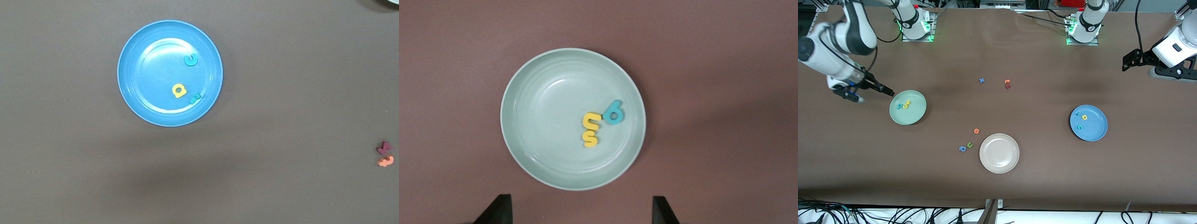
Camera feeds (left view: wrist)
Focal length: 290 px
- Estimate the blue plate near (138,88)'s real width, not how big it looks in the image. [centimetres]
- Approximately 19.8 centimetres
